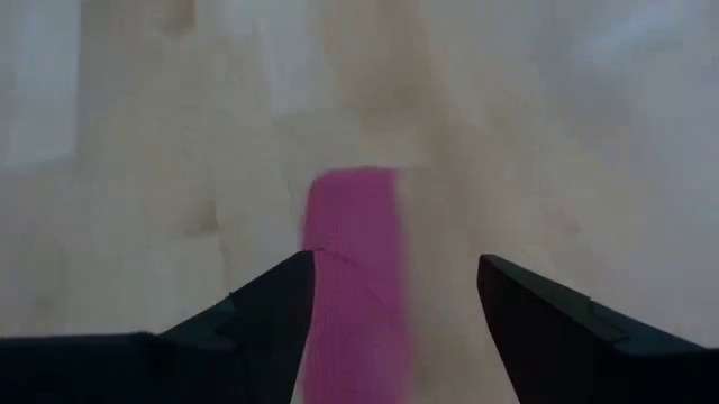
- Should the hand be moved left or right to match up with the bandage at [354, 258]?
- Left.
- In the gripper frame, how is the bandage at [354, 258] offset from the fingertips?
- Left: 1.5 cm, down: 3.9 cm and forward: 7.5 cm.
